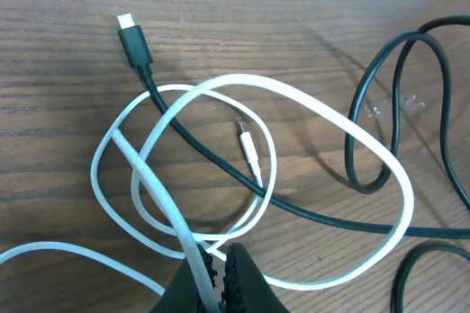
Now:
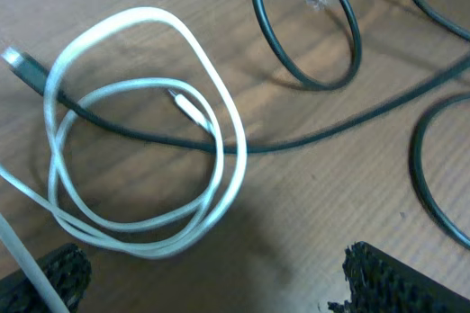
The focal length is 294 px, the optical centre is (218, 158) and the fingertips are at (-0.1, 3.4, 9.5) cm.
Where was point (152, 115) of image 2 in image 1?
[211, 136]
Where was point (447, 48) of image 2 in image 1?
[449, 201]
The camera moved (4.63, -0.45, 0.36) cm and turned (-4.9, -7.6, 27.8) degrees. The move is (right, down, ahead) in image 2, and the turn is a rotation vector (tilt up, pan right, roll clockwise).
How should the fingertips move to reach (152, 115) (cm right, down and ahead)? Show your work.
In image 1: (211, 136)
Lens distortion: small
Corrected for the turn = (211, 136) rotated by (4.9, 7.6, -27.8) degrees = (233, 108)
Disparity in x = 233 - 152 = 81 px
Pixels from centre = 233 - 218 = 15 px
Depth = (focal length × move right - pixels from centre × move ahead) / disparity = (294 × 4.63 - 15 × 0.36) / 81 = (1361.22 - 5.4) / 81 = 1355.82 / 81 = 16.7 cm
Right of the camera = (x - centre x) × depth / focal length = (152 - 218) × 16.7 / 294 = -3.7 cm
Down from the camera = (y - centre y) × depth / focal length = (115 - 158) × 16.7 / 294 = -2.4 cm
From the fingertips = (right, down, depth) - fingertips = (-3.7, -2.4, 16.7) - (-0.1, 3.4, 9.5) = (-3.6, -5.8, 7.2) cm
Between the fingers? no
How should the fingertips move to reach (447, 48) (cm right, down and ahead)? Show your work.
In image 1: (449, 201)
Lens distortion: small
Corrected for the turn = (449, 201) rotated by (4.9, 7.6, -27.8) degrees = (507, 43)
Disparity in x = 507 - 447 = 60 px
Pixels from centre = 507 - 218 = 289 px
Depth = (focal length × move right - pixels from centre × move ahead) / disparity = (294 × 4.63 - 289 × 0.36) / 60 = (1361.22 - 104.04) / 60 = 1257.18 / 60 = 21.0 cm
Right of the camera ≈ 16.6 cm
Down from the camera ≈ -8.0 cm
From the fingertips = (right, down, depth) - fingertips = (16.6, -8.0, 21.0) - (-0.1, 3.4, 9.5) = (16.7, -11.4, 11.5) cm
Between the fingers? no
